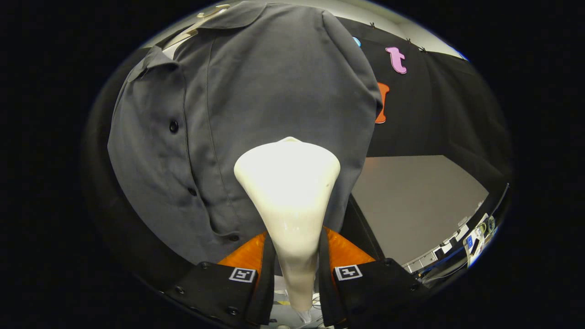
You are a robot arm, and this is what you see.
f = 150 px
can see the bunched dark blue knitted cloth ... False
